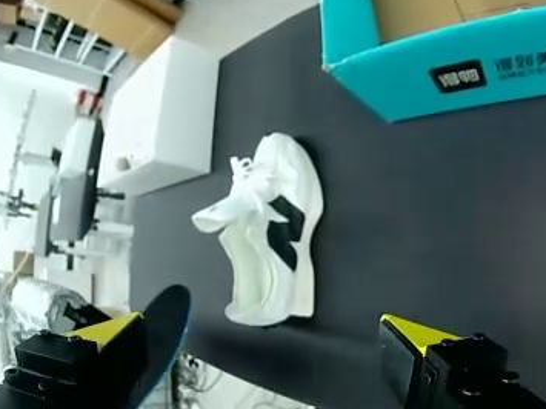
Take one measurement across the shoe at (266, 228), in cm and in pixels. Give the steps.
Real size ~ 24.9 cm
Endpoints: (241, 158), (298, 316)
Apparent size = sqrt((298 - 241)**2 + (316 - 158)**2) = 168 px
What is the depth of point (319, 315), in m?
0.447
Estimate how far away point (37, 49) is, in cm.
376.4
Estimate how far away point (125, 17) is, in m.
2.831
